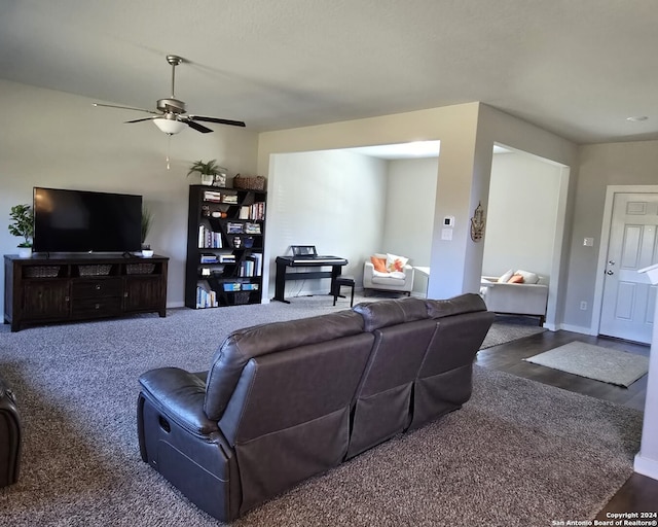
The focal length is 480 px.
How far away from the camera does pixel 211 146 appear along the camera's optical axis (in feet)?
22.0

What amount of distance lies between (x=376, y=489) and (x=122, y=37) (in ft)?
11.4

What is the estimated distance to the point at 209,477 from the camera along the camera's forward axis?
1953 mm

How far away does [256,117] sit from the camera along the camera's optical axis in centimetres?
613

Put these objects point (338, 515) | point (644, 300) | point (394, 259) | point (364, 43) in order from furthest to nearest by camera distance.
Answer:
point (394, 259) > point (644, 300) > point (364, 43) > point (338, 515)

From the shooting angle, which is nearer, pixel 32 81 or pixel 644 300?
pixel 32 81

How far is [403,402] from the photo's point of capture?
2.77 meters

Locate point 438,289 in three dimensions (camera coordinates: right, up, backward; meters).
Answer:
(1.17, -0.28, -5.09)

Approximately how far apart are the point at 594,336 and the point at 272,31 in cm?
568

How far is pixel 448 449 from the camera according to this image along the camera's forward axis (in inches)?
110

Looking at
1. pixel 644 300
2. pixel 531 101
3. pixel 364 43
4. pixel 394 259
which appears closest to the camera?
pixel 364 43

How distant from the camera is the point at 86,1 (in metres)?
2.95

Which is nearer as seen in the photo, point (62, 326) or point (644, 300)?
point (62, 326)

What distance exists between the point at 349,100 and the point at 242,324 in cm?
284

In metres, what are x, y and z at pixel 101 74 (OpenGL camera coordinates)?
(-2.17, 1.80, -4.54)

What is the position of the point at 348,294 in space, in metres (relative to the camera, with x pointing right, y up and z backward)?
(0.34, -0.56, -8.45)

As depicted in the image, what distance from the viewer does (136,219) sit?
5.71 metres

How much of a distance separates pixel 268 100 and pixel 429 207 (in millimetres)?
4518

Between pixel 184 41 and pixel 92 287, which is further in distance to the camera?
pixel 92 287

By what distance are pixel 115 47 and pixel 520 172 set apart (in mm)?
5994

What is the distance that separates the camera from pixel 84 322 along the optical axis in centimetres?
529

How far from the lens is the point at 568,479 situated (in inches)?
100

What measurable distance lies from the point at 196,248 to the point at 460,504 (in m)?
5.01
